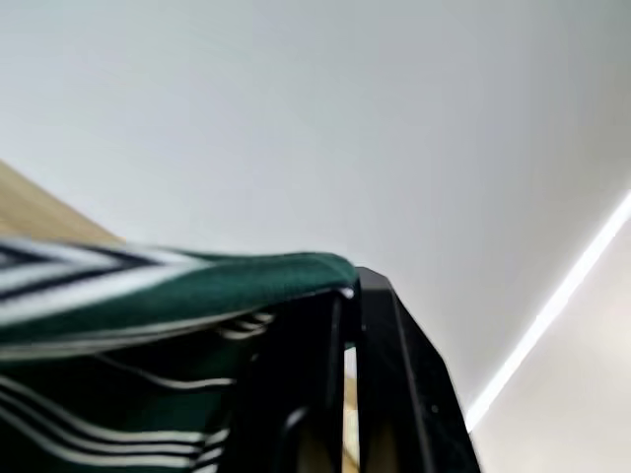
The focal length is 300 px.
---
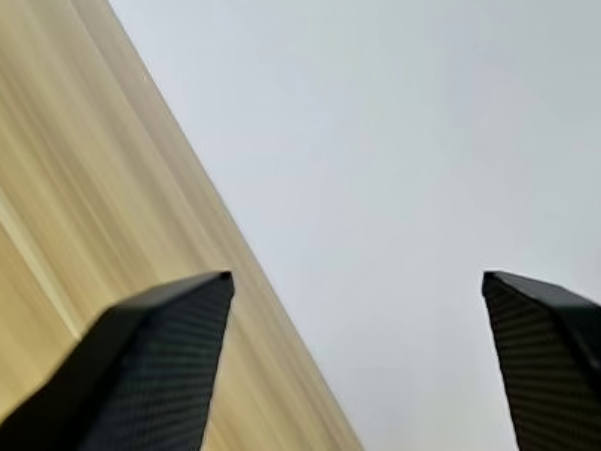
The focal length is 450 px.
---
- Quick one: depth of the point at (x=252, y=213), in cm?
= 59.3
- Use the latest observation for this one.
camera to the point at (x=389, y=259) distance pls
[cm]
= 59.4
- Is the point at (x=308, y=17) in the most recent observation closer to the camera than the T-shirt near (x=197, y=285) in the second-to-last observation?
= No.
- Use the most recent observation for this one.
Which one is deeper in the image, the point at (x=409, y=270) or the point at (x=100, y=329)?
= point at (x=409, y=270)
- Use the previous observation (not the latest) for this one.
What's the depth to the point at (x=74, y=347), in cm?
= 8.8
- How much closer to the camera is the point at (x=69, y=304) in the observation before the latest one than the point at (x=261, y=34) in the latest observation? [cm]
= 45.7
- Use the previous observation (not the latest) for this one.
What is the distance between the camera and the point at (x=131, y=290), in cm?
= 8.2
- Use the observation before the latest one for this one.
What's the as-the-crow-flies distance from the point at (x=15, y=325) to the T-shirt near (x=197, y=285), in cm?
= 6.5
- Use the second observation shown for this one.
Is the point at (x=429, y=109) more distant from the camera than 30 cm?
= Yes.
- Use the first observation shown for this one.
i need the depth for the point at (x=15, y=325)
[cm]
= 8.6
